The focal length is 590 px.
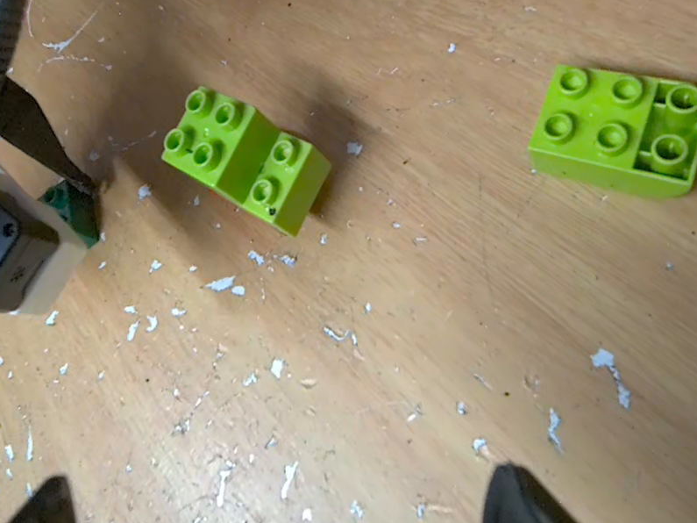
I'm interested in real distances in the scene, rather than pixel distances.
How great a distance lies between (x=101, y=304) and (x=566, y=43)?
9.32 inches

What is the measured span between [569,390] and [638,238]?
5.1 cm

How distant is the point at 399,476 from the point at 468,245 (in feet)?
0.259

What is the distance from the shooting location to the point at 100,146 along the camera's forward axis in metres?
0.318

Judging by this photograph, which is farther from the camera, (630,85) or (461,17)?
(461,17)

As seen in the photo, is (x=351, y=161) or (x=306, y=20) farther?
(x=306, y=20)

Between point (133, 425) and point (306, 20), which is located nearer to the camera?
point (133, 425)

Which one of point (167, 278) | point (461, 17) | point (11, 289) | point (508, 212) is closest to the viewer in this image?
point (11, 289)

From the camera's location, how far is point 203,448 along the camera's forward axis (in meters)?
0.246

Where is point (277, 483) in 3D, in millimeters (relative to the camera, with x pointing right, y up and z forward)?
(-28, -75, 232)

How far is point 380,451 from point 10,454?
19.0 centimetres

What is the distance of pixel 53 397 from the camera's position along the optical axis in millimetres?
284

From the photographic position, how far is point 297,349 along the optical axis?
9.52 inches

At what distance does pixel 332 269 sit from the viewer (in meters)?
0.245

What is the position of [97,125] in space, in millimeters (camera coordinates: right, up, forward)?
(-148, 74, 323)

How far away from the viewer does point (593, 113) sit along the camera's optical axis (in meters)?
0.202

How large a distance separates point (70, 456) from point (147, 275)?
3.28 inches

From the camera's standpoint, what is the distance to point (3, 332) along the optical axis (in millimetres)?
310

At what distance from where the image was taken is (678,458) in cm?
19.0

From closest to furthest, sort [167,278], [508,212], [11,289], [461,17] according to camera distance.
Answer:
[11,289] < [508,212] < [461,17] < [167,278]

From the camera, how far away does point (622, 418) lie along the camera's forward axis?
0.647 ft

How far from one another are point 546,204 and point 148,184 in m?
0.190

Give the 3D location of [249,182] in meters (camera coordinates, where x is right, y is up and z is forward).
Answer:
(-0.038, 0.029, 0.220)
